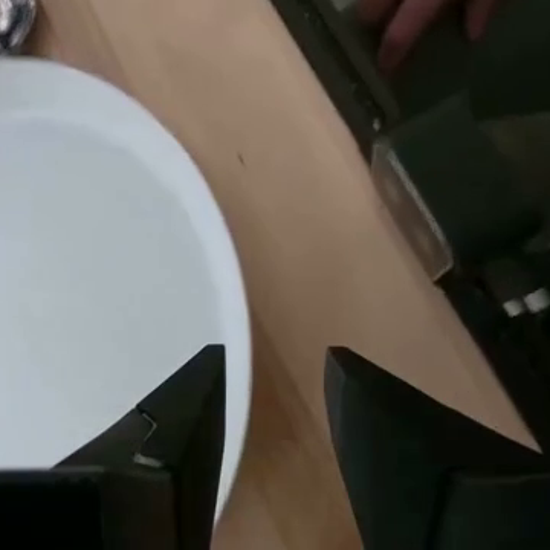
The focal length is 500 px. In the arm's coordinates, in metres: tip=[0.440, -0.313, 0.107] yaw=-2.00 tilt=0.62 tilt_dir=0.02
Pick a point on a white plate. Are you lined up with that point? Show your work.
White plate: pixel (9, 281)
Spot straight below the gripper: (323, 373)
Error right in the image ≈ -0.149 m
Error up in the image ≈ 0.044 m
Image right, in the arm's axes = (cos(yaw), sin(yaw)) = (cos(-2.00), sin(-2.00)) = (-0.416, -0.909)
Image up, in the arm's axes = (-sin(yaw), cos(yaw)) = (0.909, -0.416)
Move = error right * image right + error up * image up = -0.149 * (-0.416, -0.909) + 0.044 * (0.909, -0.416) = (0.102, 0.117) m
Target = tip + move = (0.440, -0.313) + (0.102, 0.117) = (0.542, -0.196) m
Length of the move = sqrt(0.102^2 + 0.117^2) = 0.155 m
Lined up (within 0.02 m)? 0.155 >= 0.02, so no
